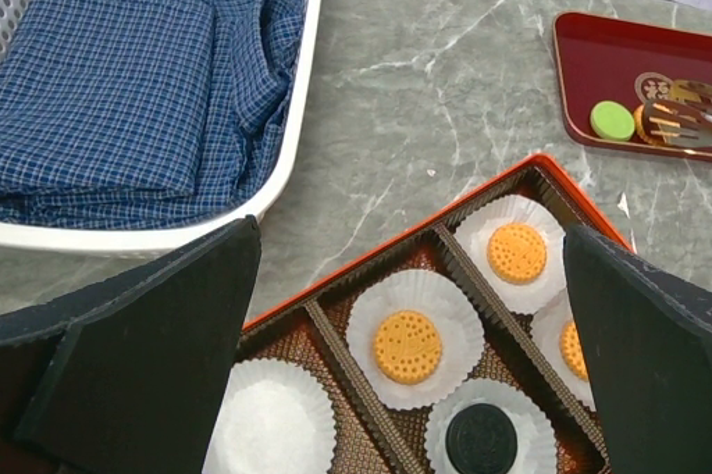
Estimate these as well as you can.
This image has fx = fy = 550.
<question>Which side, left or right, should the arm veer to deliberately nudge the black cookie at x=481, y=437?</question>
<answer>right</answer>
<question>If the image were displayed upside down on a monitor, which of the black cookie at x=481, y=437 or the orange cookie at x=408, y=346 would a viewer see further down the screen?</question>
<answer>the orange cookie</answer>
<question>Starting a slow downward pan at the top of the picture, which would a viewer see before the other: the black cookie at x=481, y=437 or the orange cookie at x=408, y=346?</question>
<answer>the orange cookie</answer>
